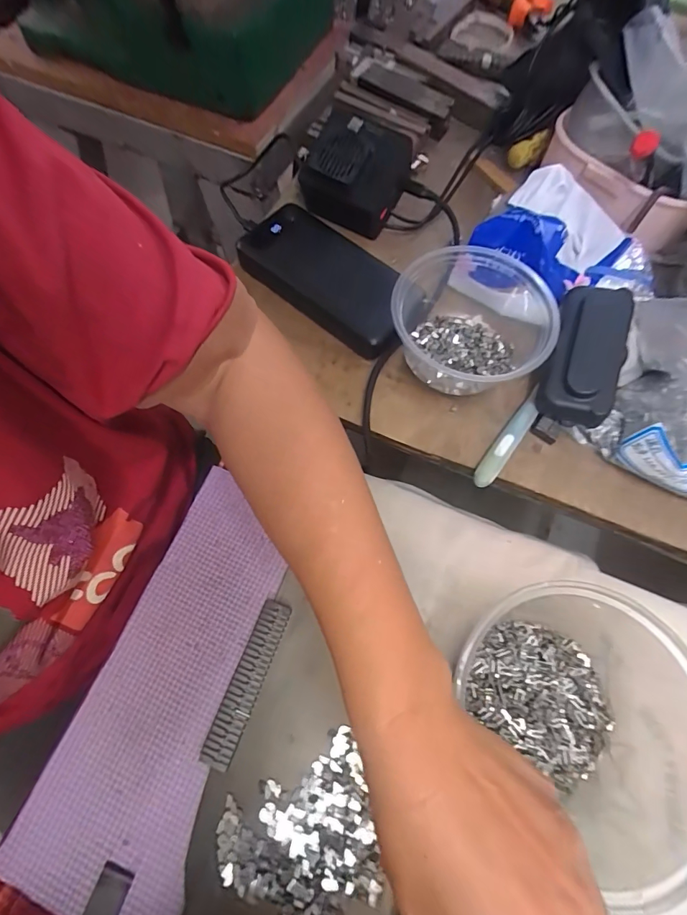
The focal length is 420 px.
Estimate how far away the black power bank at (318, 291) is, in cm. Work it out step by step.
Edges: (249, 230), (394, 336)
Physical span: about 15.1 cm
Apparent span = sqrt((394 - 249)^2 + (336 - 230)^2) = 180 px
Distance = focal length * physical span / apparent span = 420 * 15.1 / 180 = 35.2 cm
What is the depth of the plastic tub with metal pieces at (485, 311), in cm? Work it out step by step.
Edges: (391, 318), (559, 318)
Physical span: about 13.0 cm
Apparent span = 559 - 391 = 168 px
Distance = focal length * physical span / apparent span = 420 * 13.0 / 168 = 32.5 cm
